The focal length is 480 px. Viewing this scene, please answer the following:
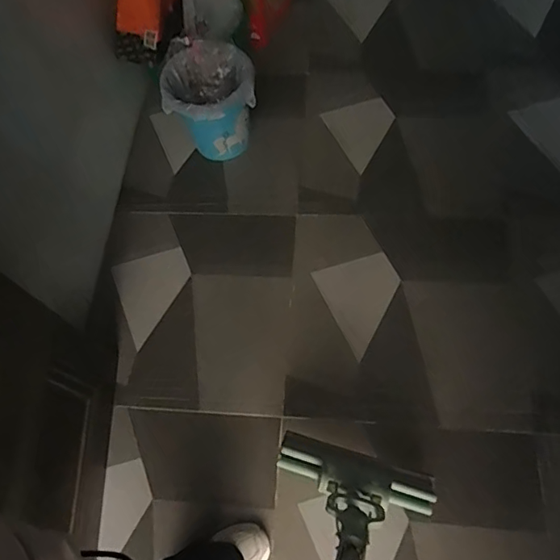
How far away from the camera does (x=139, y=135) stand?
1646 millimetres

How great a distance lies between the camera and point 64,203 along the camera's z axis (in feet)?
4.387

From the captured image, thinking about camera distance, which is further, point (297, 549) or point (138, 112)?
point (138, 112)

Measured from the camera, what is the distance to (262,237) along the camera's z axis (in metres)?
1.457

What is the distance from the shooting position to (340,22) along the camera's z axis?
1.815 metres

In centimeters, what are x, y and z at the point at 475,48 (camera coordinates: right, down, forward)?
(68.6, -81.1, 169.2)

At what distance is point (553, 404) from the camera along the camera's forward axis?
3.828 feet

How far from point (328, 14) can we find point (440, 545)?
1.768m

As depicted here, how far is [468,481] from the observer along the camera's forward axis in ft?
3.464

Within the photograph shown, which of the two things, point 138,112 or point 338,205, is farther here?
point 138,112

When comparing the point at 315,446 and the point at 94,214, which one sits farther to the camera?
the point at 94,214

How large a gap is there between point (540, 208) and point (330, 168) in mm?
669

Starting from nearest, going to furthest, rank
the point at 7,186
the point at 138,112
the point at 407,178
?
the point at 7,186 → the point at 407,178 → the point at 138,112

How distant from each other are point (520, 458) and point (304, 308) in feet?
2.042

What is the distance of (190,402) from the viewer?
1.274 m

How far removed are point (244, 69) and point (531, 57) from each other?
0.970 m

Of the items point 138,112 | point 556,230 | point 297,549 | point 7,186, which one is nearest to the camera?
point 297,549

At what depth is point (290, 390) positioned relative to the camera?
125.4 cm

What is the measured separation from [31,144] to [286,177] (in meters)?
0.825

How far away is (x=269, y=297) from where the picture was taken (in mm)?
1365

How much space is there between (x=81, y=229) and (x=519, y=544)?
1354 millimetres

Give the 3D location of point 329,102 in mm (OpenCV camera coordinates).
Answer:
(176, -630, 1708)

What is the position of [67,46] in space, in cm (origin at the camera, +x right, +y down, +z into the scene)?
(-63.0, -69.3, 143.0)
